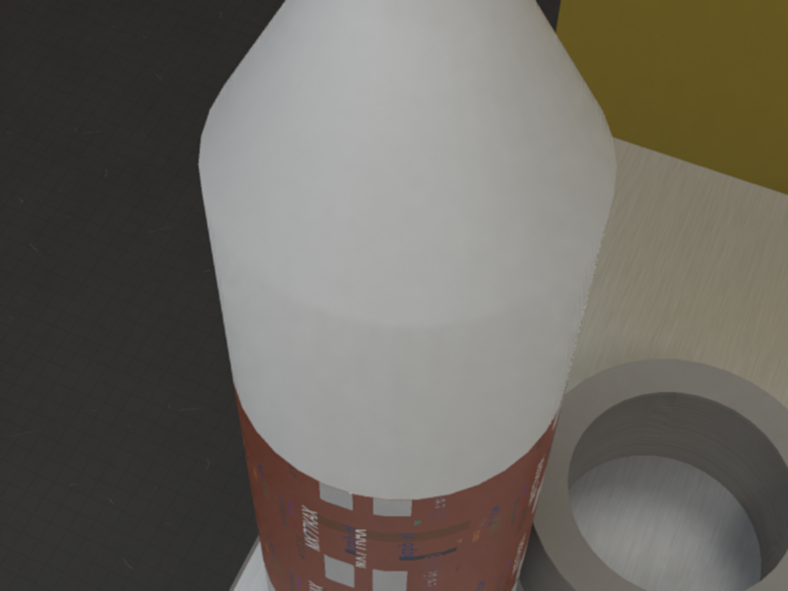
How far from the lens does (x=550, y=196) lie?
0.254m

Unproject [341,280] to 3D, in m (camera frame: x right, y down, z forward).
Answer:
(-0.010, -0.003, 0.252)

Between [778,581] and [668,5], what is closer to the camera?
[778,581]

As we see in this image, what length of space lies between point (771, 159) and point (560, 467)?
1.292 feet

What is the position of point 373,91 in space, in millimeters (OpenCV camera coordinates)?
(-4, -36, 233)

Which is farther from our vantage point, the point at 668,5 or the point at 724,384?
the point at 668,5

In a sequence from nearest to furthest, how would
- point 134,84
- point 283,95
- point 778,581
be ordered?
point 283,95
point 778,581
point 134,84

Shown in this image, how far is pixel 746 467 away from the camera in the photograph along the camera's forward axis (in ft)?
1.553

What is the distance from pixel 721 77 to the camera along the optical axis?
74.0cm

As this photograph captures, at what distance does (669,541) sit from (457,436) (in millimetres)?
212

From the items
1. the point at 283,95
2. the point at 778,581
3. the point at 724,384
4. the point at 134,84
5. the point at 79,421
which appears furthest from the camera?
the point at 134,84

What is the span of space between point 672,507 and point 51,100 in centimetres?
109.5

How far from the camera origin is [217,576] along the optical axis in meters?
1.132

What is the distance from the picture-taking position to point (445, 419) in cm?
28.7

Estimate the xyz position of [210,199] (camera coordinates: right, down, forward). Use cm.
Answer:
(-3.7, -2.0, 26.9)

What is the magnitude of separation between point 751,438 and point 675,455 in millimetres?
42

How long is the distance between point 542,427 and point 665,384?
0.490 ft

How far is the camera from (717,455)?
48.3cm

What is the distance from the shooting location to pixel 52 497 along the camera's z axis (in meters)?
1.170

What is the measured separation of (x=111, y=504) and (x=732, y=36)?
70.5 cm

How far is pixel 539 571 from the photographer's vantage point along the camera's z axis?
0.441 metres

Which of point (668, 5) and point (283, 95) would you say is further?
point (668, 5)

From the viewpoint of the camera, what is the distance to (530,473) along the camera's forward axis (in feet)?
1.126
